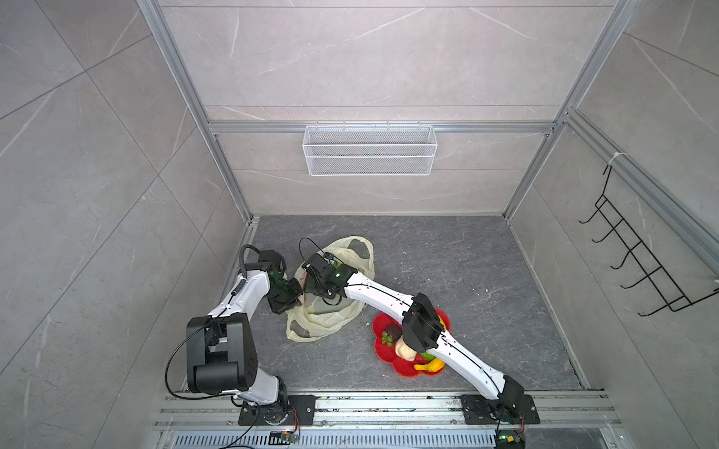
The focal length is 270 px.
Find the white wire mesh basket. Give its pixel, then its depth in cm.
(325, 154), 95.2 cm
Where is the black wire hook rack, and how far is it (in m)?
(673, 299), 0.597 m
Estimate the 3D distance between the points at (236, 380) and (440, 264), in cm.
81.0
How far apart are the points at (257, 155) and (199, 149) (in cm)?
19.0
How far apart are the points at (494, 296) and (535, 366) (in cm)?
24.2
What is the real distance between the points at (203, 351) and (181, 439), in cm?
48.8
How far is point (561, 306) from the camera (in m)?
0.967
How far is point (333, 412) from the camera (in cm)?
76.3
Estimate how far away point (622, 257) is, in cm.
71.9
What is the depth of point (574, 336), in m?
0.907
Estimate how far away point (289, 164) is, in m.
1.062
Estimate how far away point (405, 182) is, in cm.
115.3
